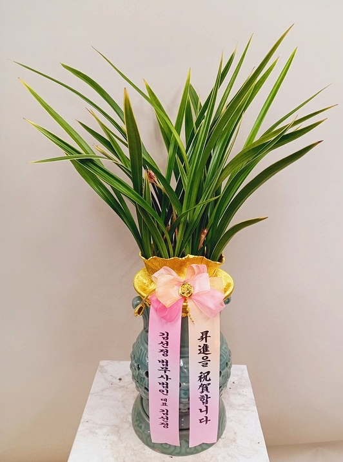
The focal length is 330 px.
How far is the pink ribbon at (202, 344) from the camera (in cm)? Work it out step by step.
Opposite edges: (197, 264), (189, 447)
Actual size ≈ 27.2 cm
Apparent size = sqrt((197 - 189)^2 + (447 - 264)^2) = 183 px
Depth = focal length * actual size / apparent size = 330 * 27.2 / 183 = 49.0 cm
